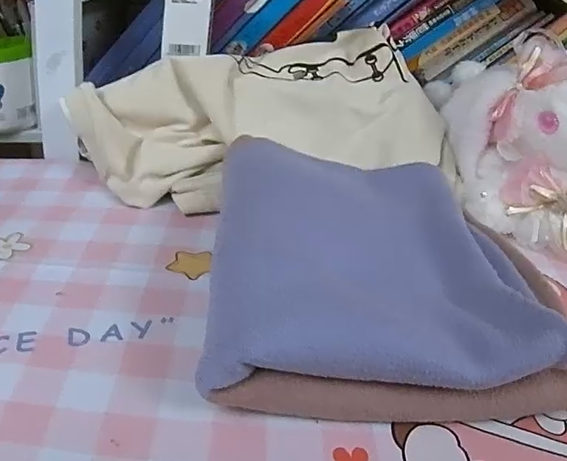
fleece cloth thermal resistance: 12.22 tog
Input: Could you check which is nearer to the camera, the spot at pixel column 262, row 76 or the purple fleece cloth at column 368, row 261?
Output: The purple fleece cloth at column 368, row 261.
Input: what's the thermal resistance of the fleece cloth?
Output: 12.22 tog
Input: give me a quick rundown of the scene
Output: A table with a pink and white checked cover holds a folded purple fleece cloth with a brownish-pink underside, and a cream garment with a black line drawing lies behind it. A white plush toy with pink bows sits on the right. Shelves with a row of colorful books are at the back.
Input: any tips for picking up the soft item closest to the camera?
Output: Grip through all the folded layers at an edge and lift slowly so it doesn't unfold.
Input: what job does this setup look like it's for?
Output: Probably folding or tidying clothes
